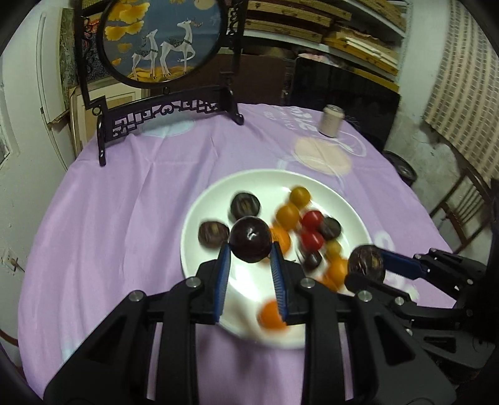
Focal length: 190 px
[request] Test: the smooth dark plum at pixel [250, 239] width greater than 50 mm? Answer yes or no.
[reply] No.
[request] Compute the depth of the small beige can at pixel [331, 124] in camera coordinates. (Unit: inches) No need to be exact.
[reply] Approx. 19 in.
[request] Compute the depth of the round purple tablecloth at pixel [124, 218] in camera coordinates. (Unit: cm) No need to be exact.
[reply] Approx. 25 cm.
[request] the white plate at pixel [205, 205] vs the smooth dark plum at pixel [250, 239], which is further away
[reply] The white plate.
